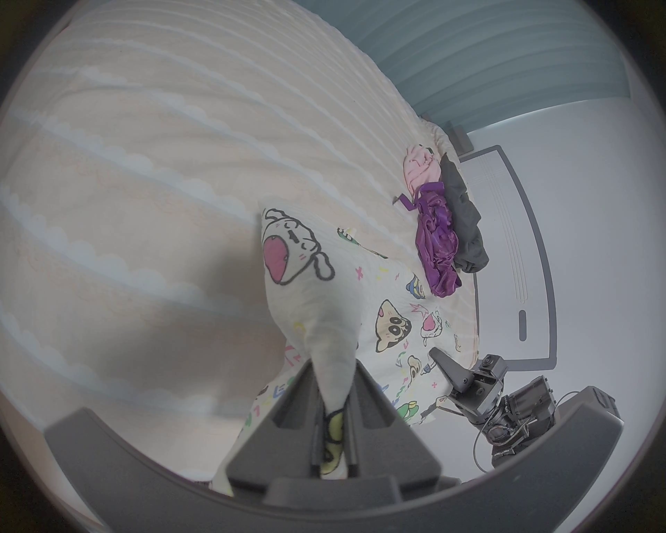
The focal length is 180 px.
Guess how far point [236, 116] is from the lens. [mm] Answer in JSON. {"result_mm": 140}
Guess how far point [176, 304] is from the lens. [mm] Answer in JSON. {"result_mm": 97}
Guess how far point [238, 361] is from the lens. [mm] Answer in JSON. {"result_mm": 118}
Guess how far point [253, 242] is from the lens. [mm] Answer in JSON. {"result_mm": 142}
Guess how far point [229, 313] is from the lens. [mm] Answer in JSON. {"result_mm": 121}
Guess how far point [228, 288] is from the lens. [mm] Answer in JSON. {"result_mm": 124}
